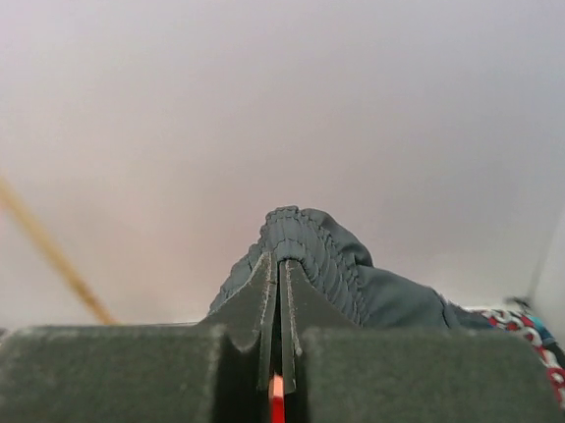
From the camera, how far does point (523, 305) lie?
720mm

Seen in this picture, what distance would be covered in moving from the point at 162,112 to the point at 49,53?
0.153 metres

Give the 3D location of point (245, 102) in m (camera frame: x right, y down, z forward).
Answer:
(-0.051, -0.147, 0.522)

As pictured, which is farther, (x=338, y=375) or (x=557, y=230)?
(x=557, y=230)

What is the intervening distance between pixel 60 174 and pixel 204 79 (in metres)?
0.292

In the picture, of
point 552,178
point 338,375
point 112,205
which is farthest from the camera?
point 112,205

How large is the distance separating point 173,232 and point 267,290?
23.87 inches

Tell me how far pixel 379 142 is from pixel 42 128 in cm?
48.6

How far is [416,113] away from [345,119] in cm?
9.4

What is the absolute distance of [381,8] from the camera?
0.440m

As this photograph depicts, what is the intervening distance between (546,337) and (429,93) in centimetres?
40.3

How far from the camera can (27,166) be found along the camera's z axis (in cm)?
59.7

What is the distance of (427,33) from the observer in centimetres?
45.4

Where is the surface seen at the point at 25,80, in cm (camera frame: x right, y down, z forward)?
(-34.4, -17.5, 51.1)

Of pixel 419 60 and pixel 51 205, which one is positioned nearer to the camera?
pixel 419 60

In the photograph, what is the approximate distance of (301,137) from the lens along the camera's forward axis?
550 millimetres

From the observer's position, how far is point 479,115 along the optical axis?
511 millimetres

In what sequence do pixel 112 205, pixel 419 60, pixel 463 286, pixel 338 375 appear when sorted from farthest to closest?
pixel 463 286 → pixel 112 205 → pixel 419 60 → pixel 338 375

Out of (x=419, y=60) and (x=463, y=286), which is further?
(x=463, y=286)

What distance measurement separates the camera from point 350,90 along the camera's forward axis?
50.3 centimetres

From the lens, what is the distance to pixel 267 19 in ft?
1.487

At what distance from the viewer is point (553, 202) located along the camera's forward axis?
23.34 inches

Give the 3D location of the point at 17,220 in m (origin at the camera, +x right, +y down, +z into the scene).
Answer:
(-0.317, 0.011, 0.457)
